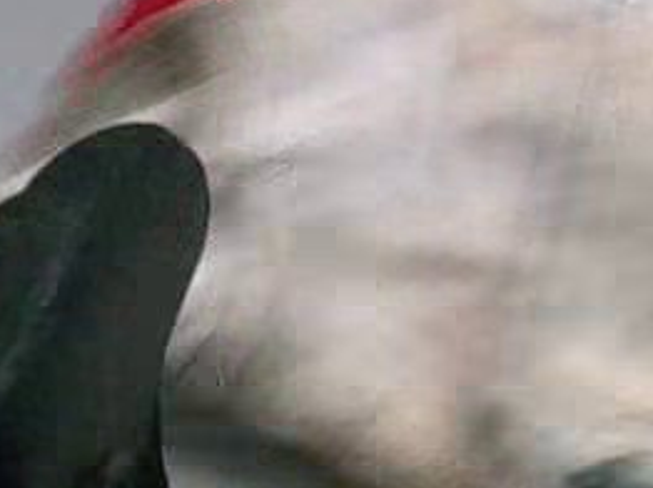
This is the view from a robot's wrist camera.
Q: What distance is the surface at (x=405, y=163) from the camera at, in inches? Roughly is fine. Answer in a sentence.
A: The surface at (x=405, y=163) sits about 7 in away.
Q: Is the surface at (x=419, y=185) less than 20 in from the camera? Return a boolean.
A: true
Q: Is it more than 16 in from the camera to the surface at (x=345, y=322)? Return a boolean.
A: false
